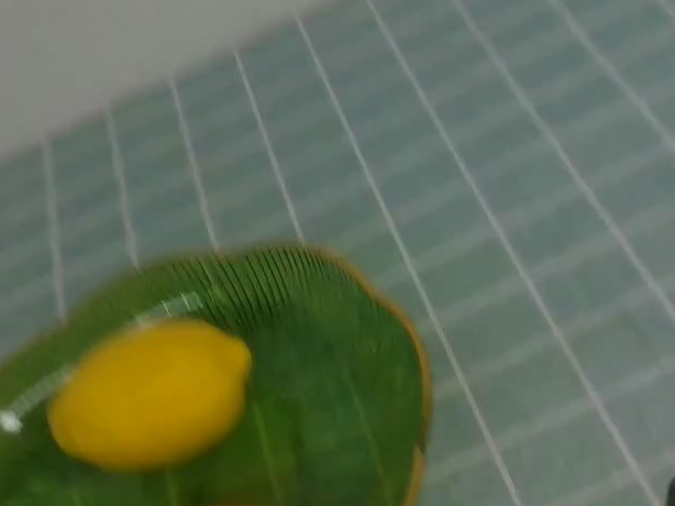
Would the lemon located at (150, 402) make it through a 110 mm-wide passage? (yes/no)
Yes
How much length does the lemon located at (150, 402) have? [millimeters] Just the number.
92
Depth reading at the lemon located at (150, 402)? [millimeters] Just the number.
438
